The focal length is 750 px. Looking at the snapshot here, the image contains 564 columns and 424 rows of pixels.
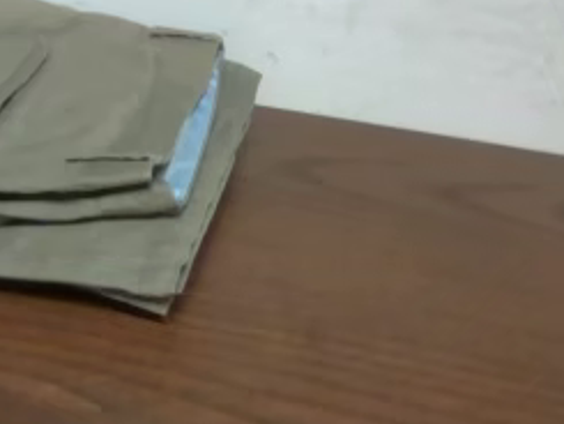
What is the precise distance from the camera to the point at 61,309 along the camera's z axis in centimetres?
36.1

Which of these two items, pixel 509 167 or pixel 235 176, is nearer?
pixel 235 176

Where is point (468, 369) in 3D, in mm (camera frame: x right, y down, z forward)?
(94, 80, 380)

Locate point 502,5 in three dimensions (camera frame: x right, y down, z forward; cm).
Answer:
(16.4, -15.4, 56.7)

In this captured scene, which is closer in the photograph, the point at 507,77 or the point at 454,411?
the point at 454,411

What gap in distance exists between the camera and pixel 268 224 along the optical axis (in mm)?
461

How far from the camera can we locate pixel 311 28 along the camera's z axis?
0.573m

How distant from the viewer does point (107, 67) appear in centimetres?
47.8

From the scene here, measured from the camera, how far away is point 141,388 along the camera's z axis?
0.328 meters

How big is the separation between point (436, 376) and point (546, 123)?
323 mm

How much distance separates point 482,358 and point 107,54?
0.979 ft

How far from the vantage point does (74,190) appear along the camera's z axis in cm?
36.6

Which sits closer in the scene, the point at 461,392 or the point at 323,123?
the point at 461,392

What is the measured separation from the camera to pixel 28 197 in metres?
0.365

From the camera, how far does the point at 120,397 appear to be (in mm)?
321

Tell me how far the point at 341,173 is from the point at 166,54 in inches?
5.79

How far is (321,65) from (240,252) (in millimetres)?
215

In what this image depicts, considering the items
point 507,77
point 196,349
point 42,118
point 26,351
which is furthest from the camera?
point 507,77

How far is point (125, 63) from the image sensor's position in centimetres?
48.4

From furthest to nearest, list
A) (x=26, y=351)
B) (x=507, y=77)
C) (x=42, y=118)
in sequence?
1. (x=507, y=77)
2. (x=42, y=118)
3. (x=26, y=351)

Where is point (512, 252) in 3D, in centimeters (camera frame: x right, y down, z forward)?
(14.8, 2.6, 48.7)

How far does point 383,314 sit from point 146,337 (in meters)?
0.130

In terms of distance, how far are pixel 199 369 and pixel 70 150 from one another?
0.143 m
